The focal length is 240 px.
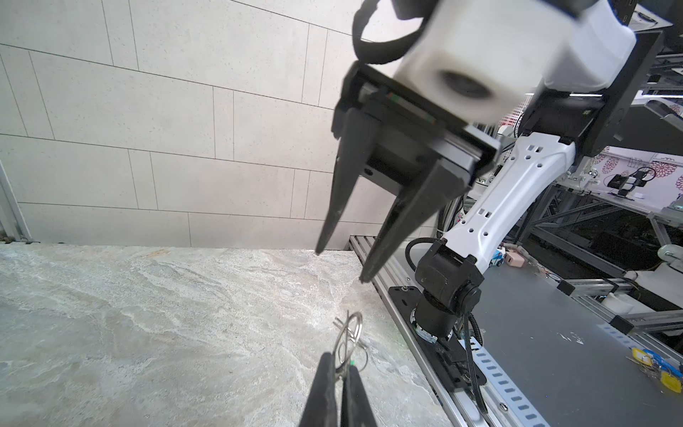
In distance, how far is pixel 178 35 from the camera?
16.76 inches

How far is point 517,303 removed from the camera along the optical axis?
54.5cm

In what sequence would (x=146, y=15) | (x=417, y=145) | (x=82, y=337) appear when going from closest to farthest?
1. (x=417, y=145)
2. (x=82, y=337)
3. (x=146, y=15)

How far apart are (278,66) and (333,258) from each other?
0.404m

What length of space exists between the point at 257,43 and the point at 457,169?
1.606 ft

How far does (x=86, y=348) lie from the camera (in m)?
0.307

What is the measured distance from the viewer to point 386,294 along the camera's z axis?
489 millimetres

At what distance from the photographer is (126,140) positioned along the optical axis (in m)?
0.471

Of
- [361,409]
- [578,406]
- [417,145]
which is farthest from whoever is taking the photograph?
[578,406]

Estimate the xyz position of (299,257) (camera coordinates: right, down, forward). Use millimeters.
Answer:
(-71, 67, 561)

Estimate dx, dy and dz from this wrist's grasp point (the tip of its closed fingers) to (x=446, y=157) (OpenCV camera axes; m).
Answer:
(0.066, -0.087, 0.040)

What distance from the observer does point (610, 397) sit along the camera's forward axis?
14.87 inches

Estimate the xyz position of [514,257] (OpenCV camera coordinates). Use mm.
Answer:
(537, 83, 691)

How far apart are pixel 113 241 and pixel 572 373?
93.6cm

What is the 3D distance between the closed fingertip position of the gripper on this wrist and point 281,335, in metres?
0.310

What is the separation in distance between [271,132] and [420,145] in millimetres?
461

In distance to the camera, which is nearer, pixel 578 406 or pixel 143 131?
pixel 578 406

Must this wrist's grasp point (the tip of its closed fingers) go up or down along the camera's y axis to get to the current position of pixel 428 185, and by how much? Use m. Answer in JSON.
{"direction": "up", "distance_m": 0.072}

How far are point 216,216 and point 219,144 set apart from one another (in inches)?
6.30

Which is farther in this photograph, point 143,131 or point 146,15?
point 143,131

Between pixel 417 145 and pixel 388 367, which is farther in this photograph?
pixel 388 367

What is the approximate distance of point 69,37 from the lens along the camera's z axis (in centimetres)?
39.4

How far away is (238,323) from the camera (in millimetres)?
380

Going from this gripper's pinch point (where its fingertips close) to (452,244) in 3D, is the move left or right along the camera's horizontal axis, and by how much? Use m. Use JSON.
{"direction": "right", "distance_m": 0.182}

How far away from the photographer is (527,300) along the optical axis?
56.2 centimetres

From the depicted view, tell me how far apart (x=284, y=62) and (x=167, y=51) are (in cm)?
20.7

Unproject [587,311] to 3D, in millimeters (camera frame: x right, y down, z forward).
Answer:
(615, 186, 568)
